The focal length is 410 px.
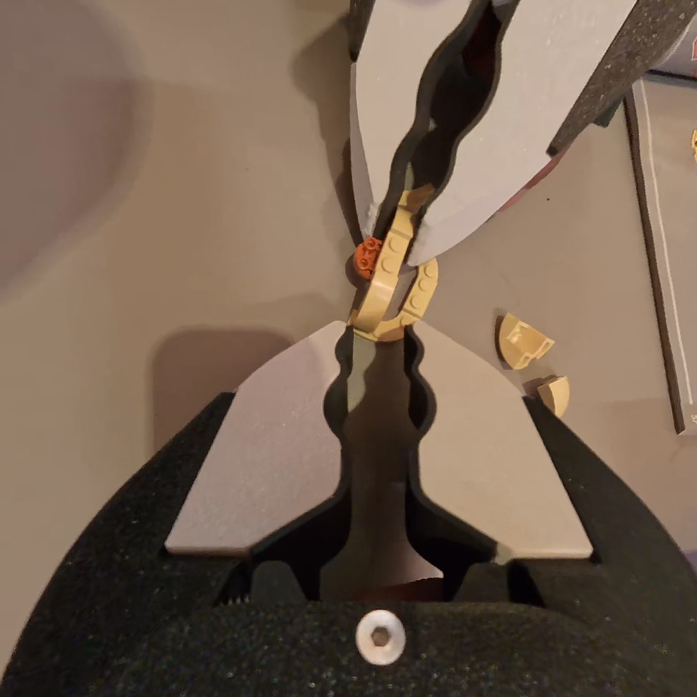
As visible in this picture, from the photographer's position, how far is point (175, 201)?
0.516ft

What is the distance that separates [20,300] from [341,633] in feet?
0.488

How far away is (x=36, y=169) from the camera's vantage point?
0.506ft

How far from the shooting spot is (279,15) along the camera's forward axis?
0.602 feet

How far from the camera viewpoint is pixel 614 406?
157mm

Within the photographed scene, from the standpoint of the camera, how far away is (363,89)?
4.98 inches

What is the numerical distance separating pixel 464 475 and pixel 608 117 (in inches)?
5.98

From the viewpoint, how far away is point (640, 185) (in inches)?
7.24

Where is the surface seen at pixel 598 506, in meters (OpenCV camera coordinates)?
(0.044, 0.027, 0.067)

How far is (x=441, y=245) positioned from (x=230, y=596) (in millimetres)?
117

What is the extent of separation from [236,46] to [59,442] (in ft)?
0.547

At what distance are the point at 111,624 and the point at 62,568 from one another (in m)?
0.013

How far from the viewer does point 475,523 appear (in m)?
0.065

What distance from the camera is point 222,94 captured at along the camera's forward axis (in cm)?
17.1

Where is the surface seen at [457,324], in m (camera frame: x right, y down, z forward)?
(0.044, -0.009, 0.158)

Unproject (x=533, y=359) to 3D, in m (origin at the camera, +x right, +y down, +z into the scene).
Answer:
(0.074, 0.004, 0.154)

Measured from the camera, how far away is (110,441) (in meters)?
0.135
